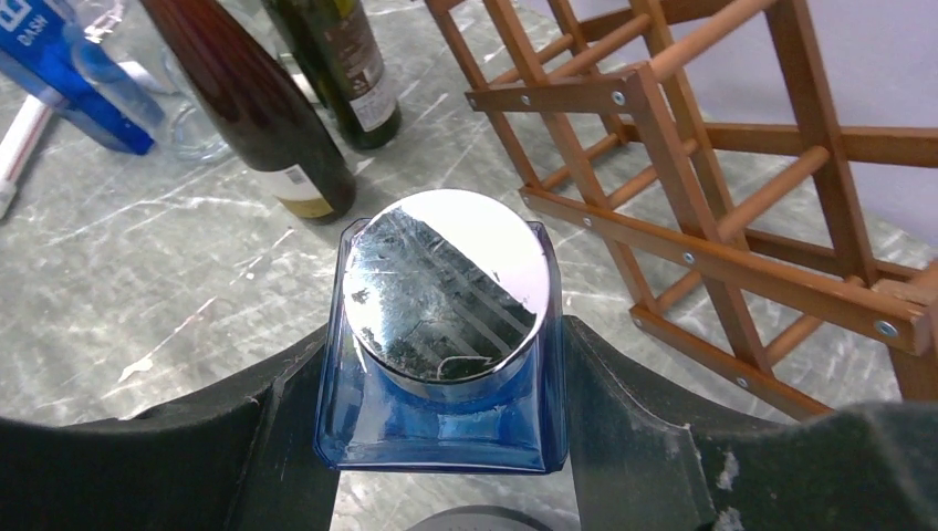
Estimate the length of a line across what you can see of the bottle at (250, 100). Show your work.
Physical size ≈ 6.6 cm
Edges: (216, 126), (287, 73)
Size in pixels = √((287 − 216)² + (126 − 73)²) = 89 px
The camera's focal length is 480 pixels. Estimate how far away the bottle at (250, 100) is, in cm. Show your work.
Depth = focal length × physical size ÷ size in pixels = 480 × 6.6 ÷ 89 = 35.6 cm
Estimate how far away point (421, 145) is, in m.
0.52
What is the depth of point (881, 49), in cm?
34.5
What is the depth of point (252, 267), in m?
0.48
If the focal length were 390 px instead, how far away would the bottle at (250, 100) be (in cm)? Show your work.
Depth = focal length × physical size ÷ size in pixels = 390 × 6.6 ÷ 89 = 28.9 cm
